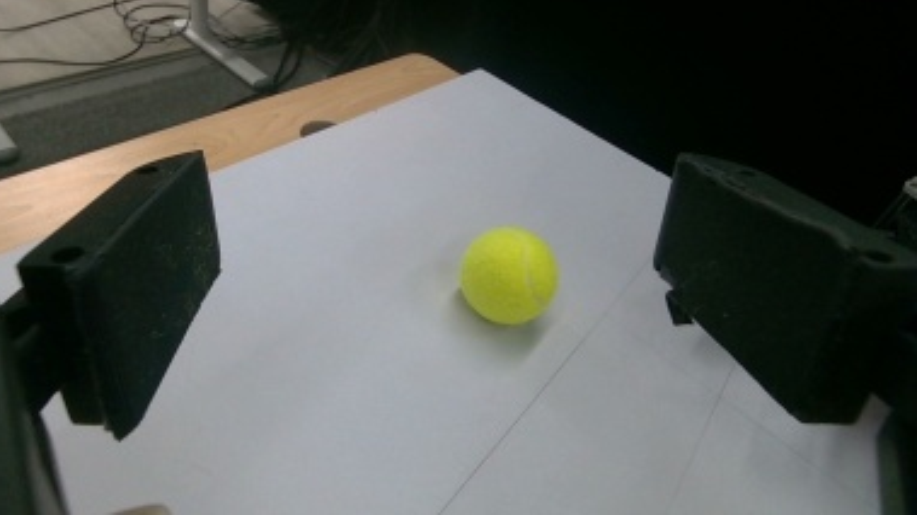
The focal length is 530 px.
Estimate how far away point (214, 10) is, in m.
2.157
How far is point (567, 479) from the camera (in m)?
0.296
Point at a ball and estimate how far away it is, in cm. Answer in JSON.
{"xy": [509, 274], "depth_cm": 33.3}
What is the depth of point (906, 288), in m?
0.061
